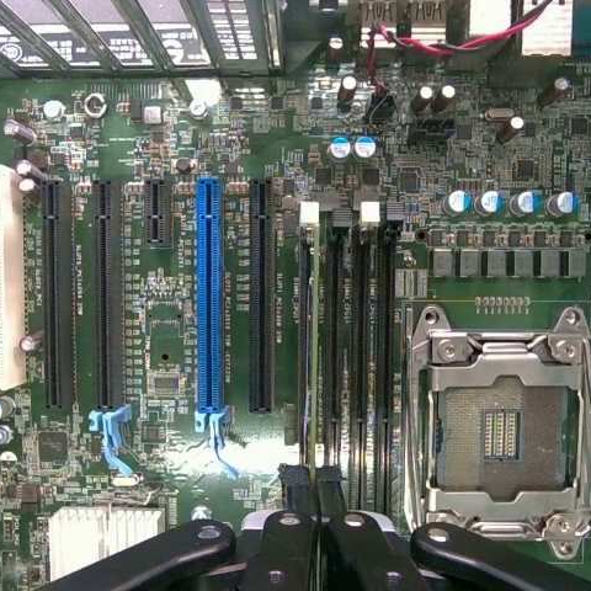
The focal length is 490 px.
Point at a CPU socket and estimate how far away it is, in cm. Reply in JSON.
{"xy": [505, 461], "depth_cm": 19.4}
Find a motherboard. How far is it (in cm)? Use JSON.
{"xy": [265, 276], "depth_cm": 19.3}
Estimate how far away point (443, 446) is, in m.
0.194
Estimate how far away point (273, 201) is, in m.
0.192
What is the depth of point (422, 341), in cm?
19.3
